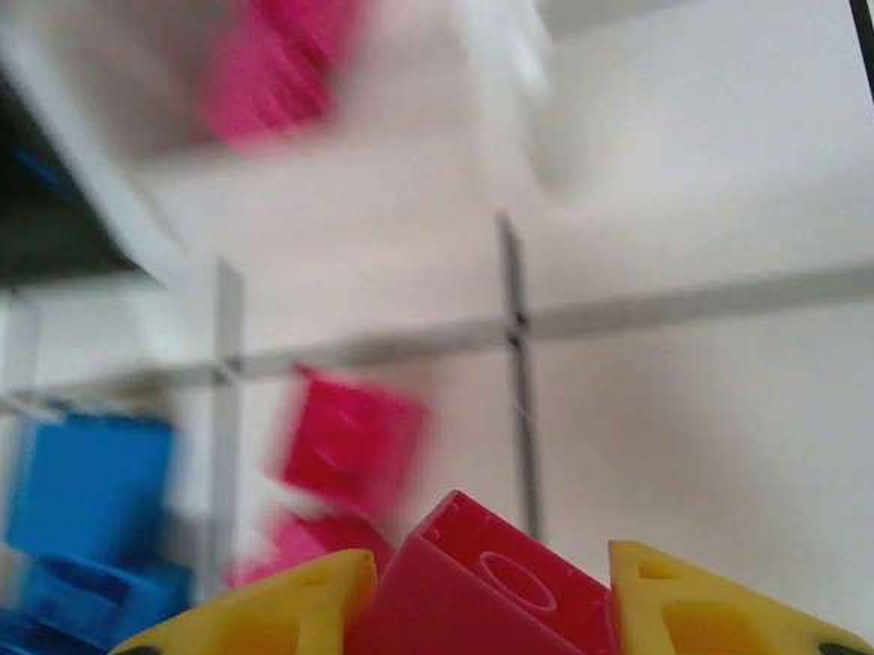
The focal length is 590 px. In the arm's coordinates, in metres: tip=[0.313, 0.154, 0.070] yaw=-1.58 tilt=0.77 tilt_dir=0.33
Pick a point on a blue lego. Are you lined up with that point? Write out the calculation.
Blue lego: at (89, 478)
Going straight down, the gripper lands at: (558, 556)
Gap right in the picture: about -0.128 m
Gap up in the picture: about 0.022 m
Picture right, in the arm's axes = (cos(yaw), sin(yaw)) = (cos(-1.58), sin(-1.58)) = (-0.009, -1.000)
Picture up, in the arm's axes = (-sin(yaw), cos(yaw)) = (1.000, -0.009)
Move = gap right * picture right + gap up * picture up = -0.128 * (-0.009, -1.000) + 0.022 * (1.000, -0.009) = (0.023, 0.128) m
Target = tip + move = (0.313, 0.154) + (0.023, 0.128) = (0.336, 0.282) m
Distance to move = sqrt(0.023^2 + 0.128^2) = 0.130 m
Lined up (within 0.02 m)? 0.130 >= 0.02, so no
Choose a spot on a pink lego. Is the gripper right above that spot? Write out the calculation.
Pink lego: at (353, 445)
Going straight down, the gripper lands at: (558, 556)
Gap right in the picture: about -0.048 m
Gap up in the picture: about 0.029 m
Picture right, in the arm's axes = (cos(yaw), sin(yaw)) = (cos(-1.58), sin(-1.58)) = (-0.009, -1.000)
Picture up, in the arm's axes = (-sin(yaw), cos(yaw)) = (1.000, -0.009)
Move = gap right * picture right + gap up * picture up = -0.048 * (-0.009, -1.000) + 0.029 * (1.000, -0.009) = (0.029, 0.048) m
Target = tip + move = (0.313, 0.154) + (0.029, 0.048) = (0.342, 0.202) m
Distance to move = sqrt(0.029^2 + 0.048^2) = 0.056 m
Lined up (within 0.02 m)? 0.056 >= 0.02, so no
